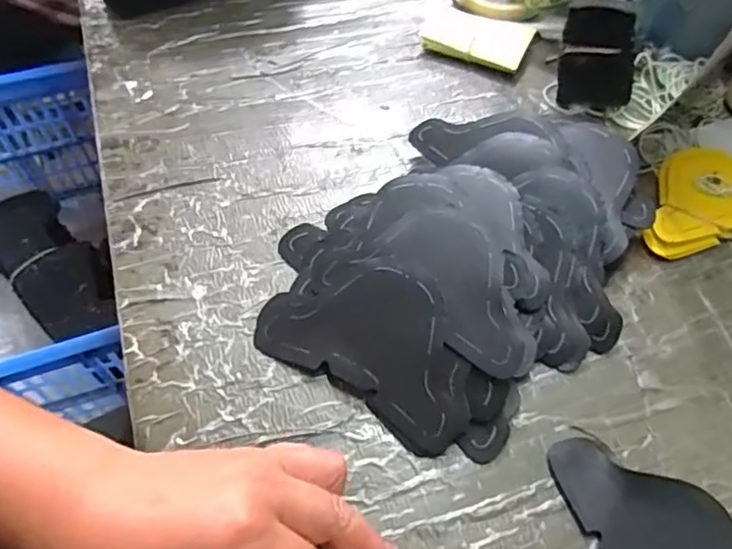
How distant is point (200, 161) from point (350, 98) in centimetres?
13.5

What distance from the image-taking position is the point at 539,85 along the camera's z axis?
0.51m

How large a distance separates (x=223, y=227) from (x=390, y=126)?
0.16 m

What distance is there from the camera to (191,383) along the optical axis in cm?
36.2

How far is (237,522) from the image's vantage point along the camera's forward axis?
0.829ft

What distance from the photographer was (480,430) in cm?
34.7

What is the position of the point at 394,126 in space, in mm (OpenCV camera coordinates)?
(24, -123, 486)

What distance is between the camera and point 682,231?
16.58 inches

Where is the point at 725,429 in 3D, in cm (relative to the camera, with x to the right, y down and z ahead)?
(22.0, 9.5, 35.8)

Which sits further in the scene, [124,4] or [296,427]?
[124,4]

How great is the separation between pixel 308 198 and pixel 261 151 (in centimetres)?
5.9

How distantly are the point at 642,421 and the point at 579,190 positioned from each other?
0.16 m

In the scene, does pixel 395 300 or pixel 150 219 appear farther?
pixel 150 219

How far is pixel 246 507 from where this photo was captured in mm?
257

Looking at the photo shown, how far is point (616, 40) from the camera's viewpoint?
445 millimetres

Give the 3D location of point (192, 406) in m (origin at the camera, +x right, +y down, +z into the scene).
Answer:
(-0.100, 0.076, 0.355)

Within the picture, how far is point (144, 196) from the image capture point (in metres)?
0.43

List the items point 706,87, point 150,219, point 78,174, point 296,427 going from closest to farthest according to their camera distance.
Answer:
point 296,427 → point 150,219 → point 706,87 → point 78,174

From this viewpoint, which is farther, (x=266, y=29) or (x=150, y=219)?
(x=266, y=29)

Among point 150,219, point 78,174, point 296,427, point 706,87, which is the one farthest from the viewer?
point 78,174

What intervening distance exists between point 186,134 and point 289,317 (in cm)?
19.0

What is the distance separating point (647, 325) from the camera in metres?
0.39

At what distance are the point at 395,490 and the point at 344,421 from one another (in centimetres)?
4.8
